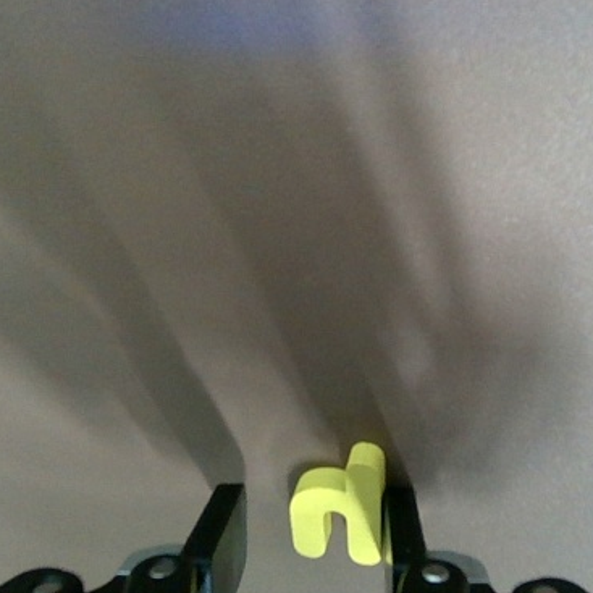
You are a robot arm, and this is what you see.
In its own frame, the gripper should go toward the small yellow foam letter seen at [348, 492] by 10 millimetres to the right and 20 millimetres up.
